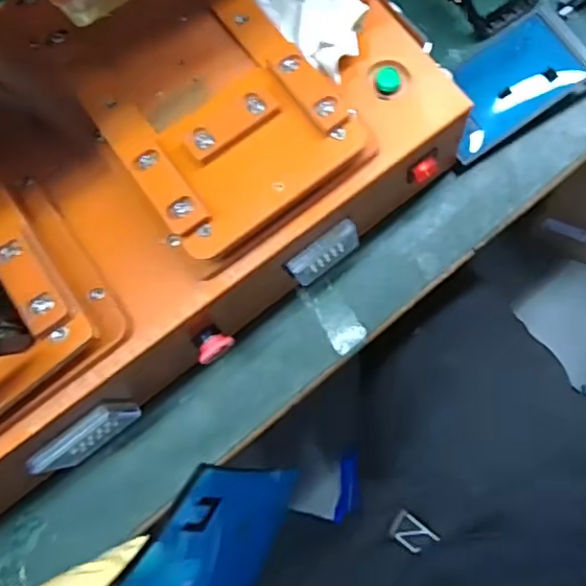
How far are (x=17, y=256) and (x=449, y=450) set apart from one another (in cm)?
37.7

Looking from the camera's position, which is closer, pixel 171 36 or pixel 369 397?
pixel 171 36

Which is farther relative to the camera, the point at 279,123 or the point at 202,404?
the point at 202,404

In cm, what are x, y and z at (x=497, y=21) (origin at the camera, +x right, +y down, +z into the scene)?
(18.6, -24.9, 50.2)

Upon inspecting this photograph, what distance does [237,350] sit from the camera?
1.630 ft

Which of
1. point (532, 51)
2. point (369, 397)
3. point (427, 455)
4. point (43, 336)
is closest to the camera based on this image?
point (43, 336)

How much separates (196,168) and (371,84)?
0.127m

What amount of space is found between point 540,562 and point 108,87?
16.17 inches

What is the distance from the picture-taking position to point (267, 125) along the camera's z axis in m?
0.353

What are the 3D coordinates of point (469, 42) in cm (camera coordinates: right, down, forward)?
(15.9, -22.8, 50.6)

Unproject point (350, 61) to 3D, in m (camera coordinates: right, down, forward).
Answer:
(0.037, -0.155, 0.384)

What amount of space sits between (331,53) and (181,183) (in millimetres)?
125

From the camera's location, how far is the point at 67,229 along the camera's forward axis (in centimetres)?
39.1

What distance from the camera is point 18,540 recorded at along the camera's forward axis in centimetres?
50.4

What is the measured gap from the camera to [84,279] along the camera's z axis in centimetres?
37.8

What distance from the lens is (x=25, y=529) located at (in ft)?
1.654

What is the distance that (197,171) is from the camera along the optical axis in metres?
0.353

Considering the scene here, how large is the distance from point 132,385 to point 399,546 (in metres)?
0.226

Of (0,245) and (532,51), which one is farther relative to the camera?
(532,51)

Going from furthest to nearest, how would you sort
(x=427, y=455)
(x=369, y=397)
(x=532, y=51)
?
(x=369, y=397) > (x=427, y=455) > (x=532, y=51)

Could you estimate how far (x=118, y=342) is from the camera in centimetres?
37.4

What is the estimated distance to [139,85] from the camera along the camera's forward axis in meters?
0.374

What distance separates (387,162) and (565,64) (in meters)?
0.212
